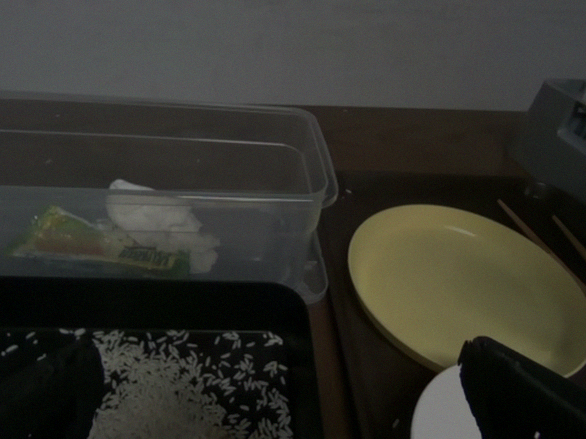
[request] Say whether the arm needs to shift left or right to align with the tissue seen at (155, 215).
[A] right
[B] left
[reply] B
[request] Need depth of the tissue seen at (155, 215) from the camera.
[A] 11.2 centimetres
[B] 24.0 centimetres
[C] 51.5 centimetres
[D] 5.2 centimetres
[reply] B
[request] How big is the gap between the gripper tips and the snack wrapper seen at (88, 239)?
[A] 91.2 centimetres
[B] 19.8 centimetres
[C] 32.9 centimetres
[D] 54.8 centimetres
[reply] B
